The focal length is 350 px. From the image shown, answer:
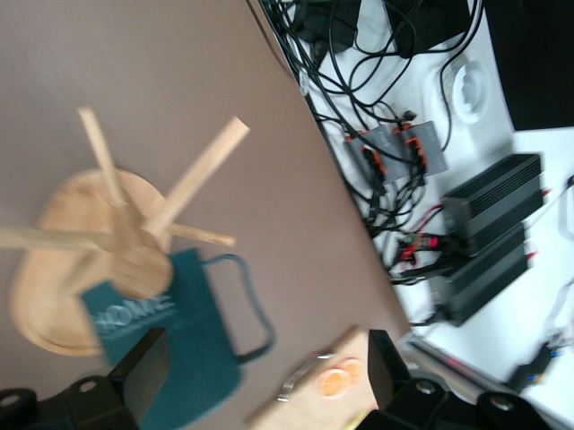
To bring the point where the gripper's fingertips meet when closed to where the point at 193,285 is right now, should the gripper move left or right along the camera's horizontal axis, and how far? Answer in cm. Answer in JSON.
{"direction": "left", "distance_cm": 5.0}

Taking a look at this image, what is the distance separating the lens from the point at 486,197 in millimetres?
636

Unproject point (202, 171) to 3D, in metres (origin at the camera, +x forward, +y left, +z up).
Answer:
(0.180, 0.045, 0.025)

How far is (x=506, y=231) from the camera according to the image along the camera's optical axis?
0.684 m

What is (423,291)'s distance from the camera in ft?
2.240

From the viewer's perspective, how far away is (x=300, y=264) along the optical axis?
1.748 ft

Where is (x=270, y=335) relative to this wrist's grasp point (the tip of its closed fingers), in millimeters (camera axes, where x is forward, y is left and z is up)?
(364, 19, -115)

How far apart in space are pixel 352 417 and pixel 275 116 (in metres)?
0.530

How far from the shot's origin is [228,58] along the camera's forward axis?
1.419 feet

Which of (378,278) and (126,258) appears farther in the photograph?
(378,278)

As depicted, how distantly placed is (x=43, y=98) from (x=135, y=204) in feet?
0.456

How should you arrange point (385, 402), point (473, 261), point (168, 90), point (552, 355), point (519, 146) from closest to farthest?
1. point (385, 402)
2. point (168, 90)
3. point (473, 261)
4. point (519, 146)
5. point (552, 355)

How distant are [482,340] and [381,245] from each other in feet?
1.407

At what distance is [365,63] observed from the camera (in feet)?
1.755

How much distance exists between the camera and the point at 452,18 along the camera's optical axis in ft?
1.905

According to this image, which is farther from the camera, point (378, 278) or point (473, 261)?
point (473, 261)

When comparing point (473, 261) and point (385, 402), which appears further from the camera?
point (473, 261)

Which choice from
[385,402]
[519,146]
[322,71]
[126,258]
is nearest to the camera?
[385,402]

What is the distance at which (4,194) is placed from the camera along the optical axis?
351mm

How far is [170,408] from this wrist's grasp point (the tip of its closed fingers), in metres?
0.085

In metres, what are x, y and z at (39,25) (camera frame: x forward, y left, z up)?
(0.342, 0.248, 0.192)

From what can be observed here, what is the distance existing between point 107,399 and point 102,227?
0.334m

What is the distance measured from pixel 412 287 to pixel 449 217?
15.1 cm

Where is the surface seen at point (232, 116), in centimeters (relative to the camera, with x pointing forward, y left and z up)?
(44.8, 7.4, 13.3)

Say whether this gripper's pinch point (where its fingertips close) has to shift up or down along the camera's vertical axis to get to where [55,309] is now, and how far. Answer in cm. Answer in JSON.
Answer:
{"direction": "down", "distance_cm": 3.8}

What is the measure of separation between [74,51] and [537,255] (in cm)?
102.3

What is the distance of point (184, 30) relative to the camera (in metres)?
0.404
